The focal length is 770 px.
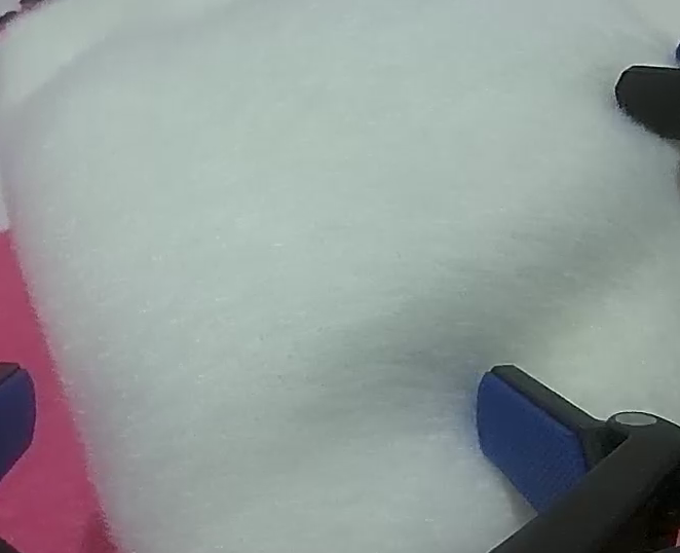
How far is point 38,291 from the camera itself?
0.565ft

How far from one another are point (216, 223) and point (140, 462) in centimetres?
5.4

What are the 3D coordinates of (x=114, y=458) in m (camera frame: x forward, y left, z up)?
(0.139, 0.042, -0.035)

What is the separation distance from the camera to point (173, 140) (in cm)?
17.8

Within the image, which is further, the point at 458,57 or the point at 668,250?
the point at 458,57

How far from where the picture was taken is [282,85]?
18.3 centimetres

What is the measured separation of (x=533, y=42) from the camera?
197 mm

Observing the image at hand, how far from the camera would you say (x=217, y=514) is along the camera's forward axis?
0.127 m

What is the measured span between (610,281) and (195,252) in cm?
8.8

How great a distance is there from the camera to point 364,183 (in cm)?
16.6

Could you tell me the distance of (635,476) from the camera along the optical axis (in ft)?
0.279

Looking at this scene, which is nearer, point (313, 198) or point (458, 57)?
point (313, 198)

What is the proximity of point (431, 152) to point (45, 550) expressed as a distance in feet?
0.447

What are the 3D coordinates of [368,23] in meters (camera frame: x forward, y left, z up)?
(0.198, -0.008, 0.068)

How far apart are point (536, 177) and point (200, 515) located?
100 mm

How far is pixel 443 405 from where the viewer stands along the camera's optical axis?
0.138 m
